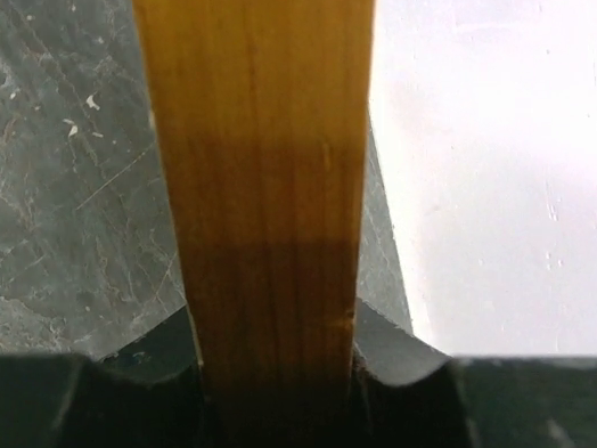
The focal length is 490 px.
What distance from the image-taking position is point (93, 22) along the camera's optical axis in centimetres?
33.7

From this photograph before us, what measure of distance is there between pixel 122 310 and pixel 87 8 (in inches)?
8.37

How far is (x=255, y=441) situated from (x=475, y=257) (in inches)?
23.02

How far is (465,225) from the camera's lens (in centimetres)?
61.6

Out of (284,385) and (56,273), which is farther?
(56,273)

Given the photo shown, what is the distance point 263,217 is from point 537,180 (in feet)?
1.822

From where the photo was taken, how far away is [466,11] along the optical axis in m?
0.529

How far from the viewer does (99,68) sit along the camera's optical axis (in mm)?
338

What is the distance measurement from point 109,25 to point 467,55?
0.381 meters

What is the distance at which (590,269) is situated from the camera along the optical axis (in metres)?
0.543

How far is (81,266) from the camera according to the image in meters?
0.324

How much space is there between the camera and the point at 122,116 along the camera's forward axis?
0.351 meters

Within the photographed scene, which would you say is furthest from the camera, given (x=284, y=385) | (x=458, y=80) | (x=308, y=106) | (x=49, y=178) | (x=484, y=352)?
(x=484, y=352)

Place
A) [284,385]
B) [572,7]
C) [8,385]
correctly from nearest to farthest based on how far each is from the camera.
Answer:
1. [8,385]
2. [284,385]
3. [572,7]

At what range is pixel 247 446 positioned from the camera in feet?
0.272

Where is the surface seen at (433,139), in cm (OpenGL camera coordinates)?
(16.4, 10.3, -60.2)

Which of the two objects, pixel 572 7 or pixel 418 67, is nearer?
pixel 572 7

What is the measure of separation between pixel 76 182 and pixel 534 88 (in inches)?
17.84

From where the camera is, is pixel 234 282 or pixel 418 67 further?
pixel 418 67

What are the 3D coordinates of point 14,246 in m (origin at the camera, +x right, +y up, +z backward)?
(-0.172, -0.014, -0.293)

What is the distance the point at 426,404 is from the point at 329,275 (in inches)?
0.94

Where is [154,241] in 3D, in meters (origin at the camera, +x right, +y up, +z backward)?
(-0.109, -0.013, -0.369)

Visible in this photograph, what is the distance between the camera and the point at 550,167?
53.2 centimetres
